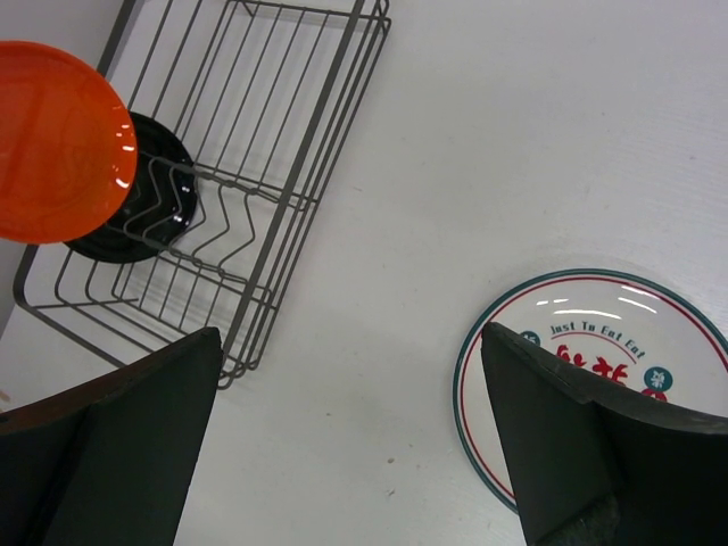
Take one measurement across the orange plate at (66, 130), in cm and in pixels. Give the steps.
Actual span ≈ 13.7 cm
Opposite edges: (68, 55), (68, 239)
Span in pixels = 239 − 55 = 184 px
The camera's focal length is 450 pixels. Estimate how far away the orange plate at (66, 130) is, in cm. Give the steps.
Distance from the camera = focal length × actual span ÷ span in pixels = 450 × 13.7 ÷ 184 = 33.5 cm
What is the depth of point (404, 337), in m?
0.403
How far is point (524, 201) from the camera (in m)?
0.385
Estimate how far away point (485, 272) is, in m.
0.388
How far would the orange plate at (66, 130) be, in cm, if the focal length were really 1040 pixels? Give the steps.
Distance from the camera = focal length × actual span ÷ span in pixels = 1040 × 13.7 ÷ 184 = 77.4 cm
